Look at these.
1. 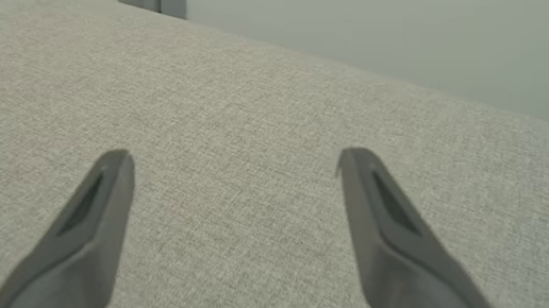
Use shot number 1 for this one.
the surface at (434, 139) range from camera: 26.4 centimeters
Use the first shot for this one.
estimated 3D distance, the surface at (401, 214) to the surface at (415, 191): 14.2 centimeters
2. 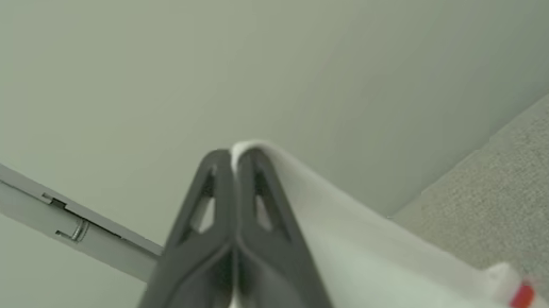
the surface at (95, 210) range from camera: 66.0 centimeters
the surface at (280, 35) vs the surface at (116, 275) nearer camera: The surface at (280, 35)
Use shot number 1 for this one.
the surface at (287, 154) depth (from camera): 23.9 centimeters
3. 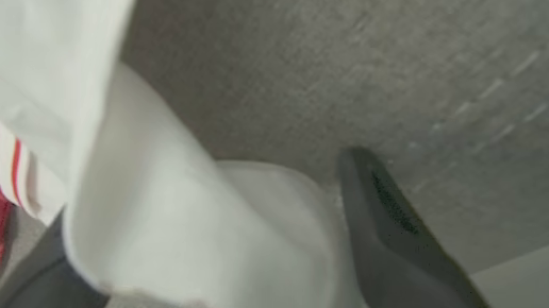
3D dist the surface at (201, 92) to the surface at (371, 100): 3.7 centimeters
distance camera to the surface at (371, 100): 9.6 centimeters
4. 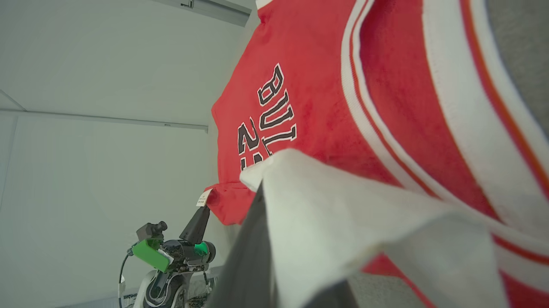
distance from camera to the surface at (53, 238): 87.8 centimeters
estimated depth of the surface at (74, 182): 95.6 centimeters
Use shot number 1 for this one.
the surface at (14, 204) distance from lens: 19.9 centimeters
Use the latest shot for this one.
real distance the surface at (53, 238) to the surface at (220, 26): 113.0 centimeters
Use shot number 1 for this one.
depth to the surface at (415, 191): 22.9 centimeters
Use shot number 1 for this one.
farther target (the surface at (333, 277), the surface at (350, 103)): The surface at (350, 103)
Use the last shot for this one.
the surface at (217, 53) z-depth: 82.2 centimeters
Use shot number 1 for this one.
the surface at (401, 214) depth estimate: 9.2 centimeters
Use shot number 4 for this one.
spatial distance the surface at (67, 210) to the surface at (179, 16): 97.6 centimeters
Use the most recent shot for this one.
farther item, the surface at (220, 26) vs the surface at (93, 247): The surface at (93, 247)
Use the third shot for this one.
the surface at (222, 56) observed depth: 10.3 centimeters
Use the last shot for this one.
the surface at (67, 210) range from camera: 92.2 centimeters
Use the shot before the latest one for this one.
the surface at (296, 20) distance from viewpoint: 9.1 centimeters
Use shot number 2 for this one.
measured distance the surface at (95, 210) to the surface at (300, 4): 37.0 centimeters
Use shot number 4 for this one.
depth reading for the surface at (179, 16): 65.8 centimeters
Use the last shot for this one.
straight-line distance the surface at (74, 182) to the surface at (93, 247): 31.5 centimeters
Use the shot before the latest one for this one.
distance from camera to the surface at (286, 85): 10.1 centimeters
